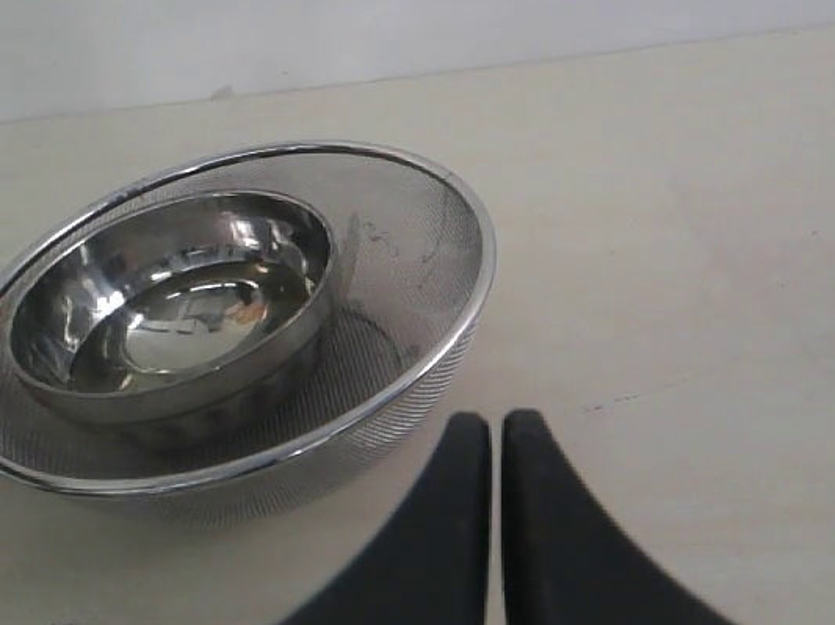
Straight-line range from the fingertips to the strainer at (423, 309): 27.2cm.
